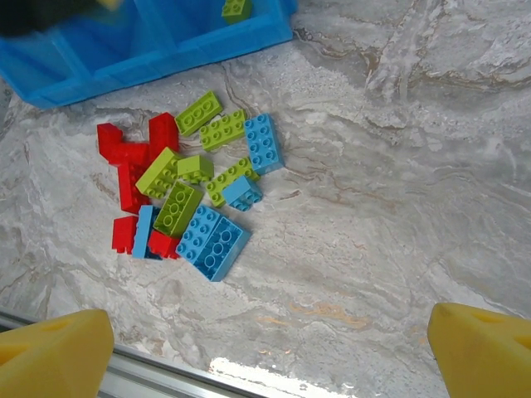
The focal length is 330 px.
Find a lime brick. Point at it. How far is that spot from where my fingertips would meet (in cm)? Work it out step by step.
Where the fingertips would meet: at (270, 322), depth ≈ 9.3 cm
Lime brick: at (207, 107), depth ≈ 42.3 cm
Forward = object depth - fingertip depth = 42.3 - 9.3 = 33.0 cm
Right of the fingertips ≈ -7.8 cm
Down from the fingertips ≈ -15.6 cm
Distance = √(forward² + right² + down²) = √(33.0² + (-7.8)² + (-15.6)²) = 37.3 cm
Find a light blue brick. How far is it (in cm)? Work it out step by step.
Pixel: (262, 140)
Edge pixels: (256, 117), (270, 171)
Size in pixels = √((270 - 256)² + (171 - 117)²) = 56 px
True size ≈ 6.4 cm
Depth = focal length · true size / size in pixels = 330 · 6.4 / 56 = 37.7 cm
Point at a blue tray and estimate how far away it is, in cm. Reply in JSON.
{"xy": [85, 58], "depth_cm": 45.1}
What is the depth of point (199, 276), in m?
0.373
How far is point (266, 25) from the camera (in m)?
0.358
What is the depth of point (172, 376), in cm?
35.8
